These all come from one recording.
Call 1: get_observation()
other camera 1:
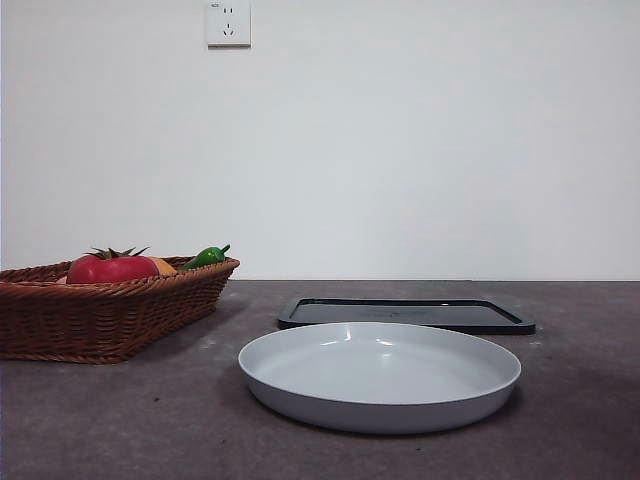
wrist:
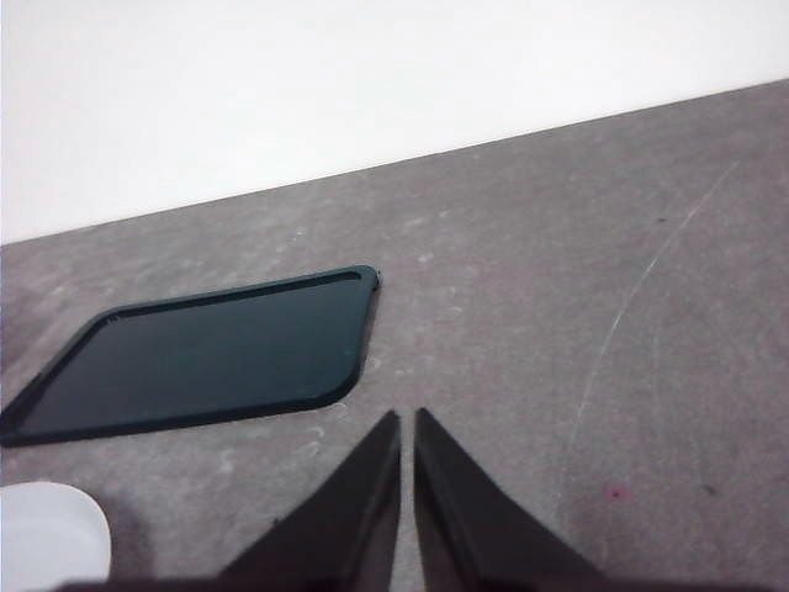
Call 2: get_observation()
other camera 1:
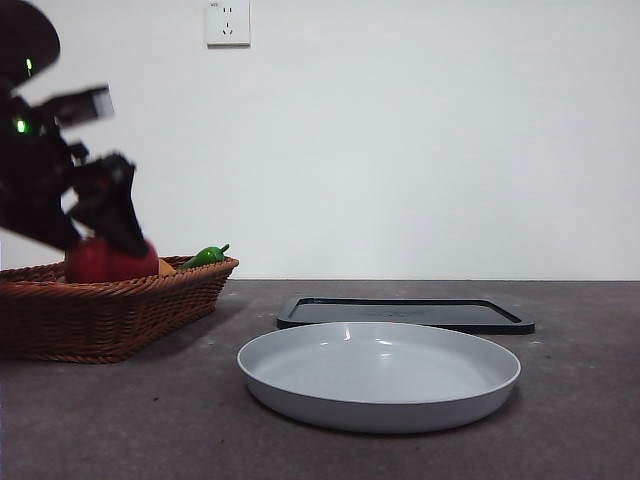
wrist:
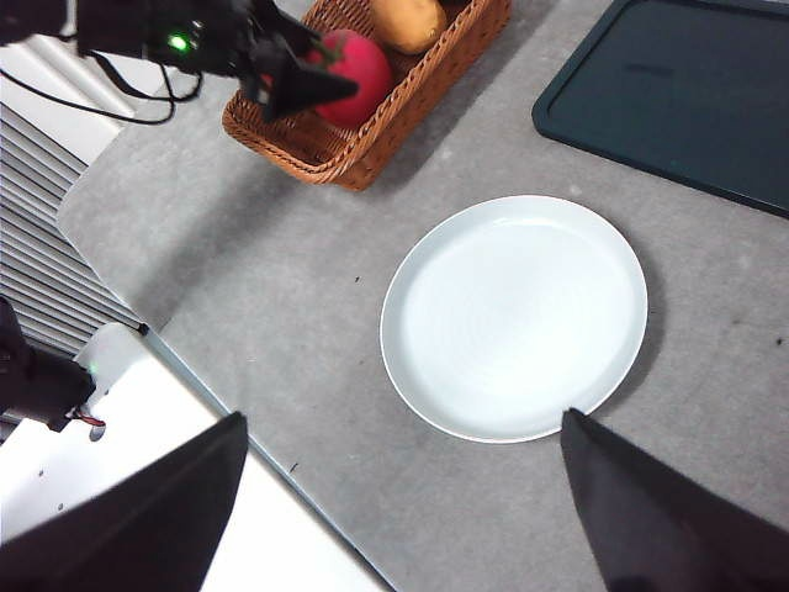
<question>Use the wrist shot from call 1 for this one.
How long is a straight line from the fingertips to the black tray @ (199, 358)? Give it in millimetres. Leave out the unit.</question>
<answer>326</answer>
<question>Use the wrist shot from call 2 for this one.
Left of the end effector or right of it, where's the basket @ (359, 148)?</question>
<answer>left</answer>
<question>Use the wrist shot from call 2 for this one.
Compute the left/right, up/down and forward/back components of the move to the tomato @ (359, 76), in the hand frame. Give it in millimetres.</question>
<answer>left: 39, then up: 73, then forward: 414</answer>
